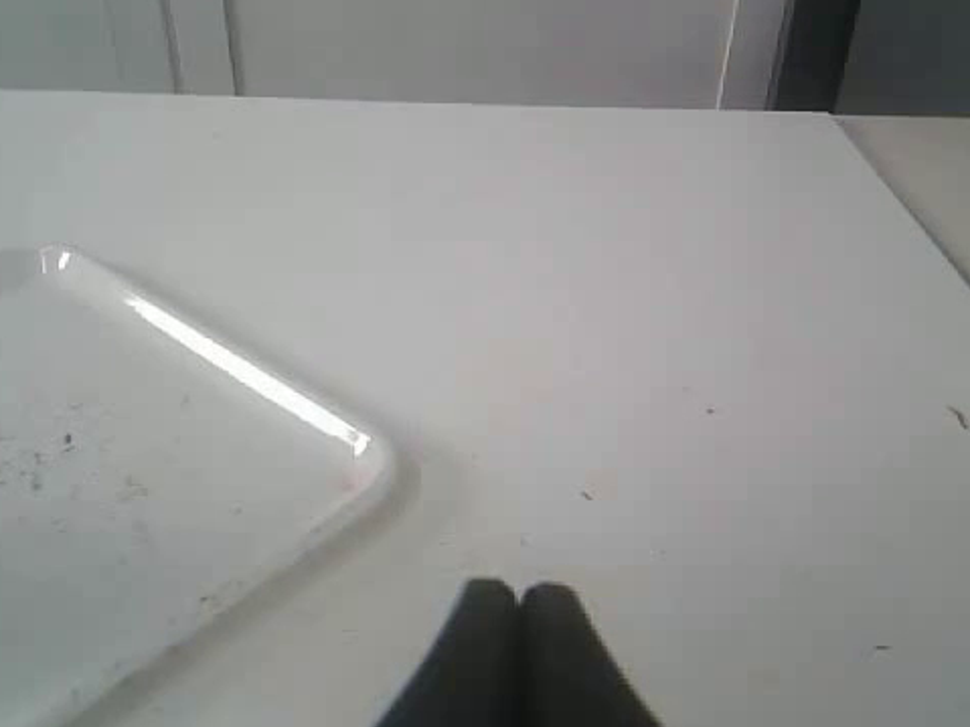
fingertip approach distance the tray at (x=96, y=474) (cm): 23.5
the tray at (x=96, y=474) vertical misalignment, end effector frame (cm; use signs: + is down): 8.5
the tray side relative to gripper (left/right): left
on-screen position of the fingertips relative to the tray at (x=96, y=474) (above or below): below
